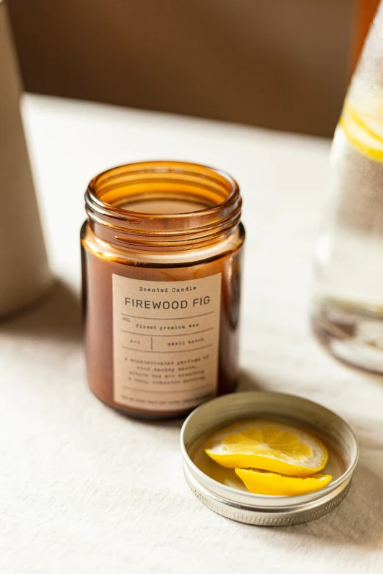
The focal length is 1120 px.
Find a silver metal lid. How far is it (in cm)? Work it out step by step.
Pixel: (263, 502)
Edges: (182, 446), (354, 468)
Span in the image = sqrt((354 - 182)^2 + (468 - 446)^2) = 173 px
Physical span: about 7.2 cm
Depth = focal length * physical span / span in the image = 1120 * 7.2 / 173 = 46.6 cm
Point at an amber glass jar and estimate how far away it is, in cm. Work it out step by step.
Pixel: (162, 287)
Edges: (158, 416), (164, 161)
Span in the image = sqrt((164 - 158)^2 + (416 - 161)^2) = 255 px
Physical span: about 10.9 cm
Depth = focal length * physical span / span in the image = 1120 * 10.9 / 255 = 47.9 cm
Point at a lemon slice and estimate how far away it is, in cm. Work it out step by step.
Pixel: (268, 447)
Edges: (208, 441), (326, 454)
Span in the image = sqrt((326 - 208)^2 + (454 - 441)^2) = 119 px
Physical span: about 4.9 cm
Depth = focal length * physical span / span in the image = 1120 * 4.9 / 119 = 46.1 cm
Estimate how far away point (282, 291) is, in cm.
61.3
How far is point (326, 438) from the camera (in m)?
0.481
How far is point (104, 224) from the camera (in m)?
0.470
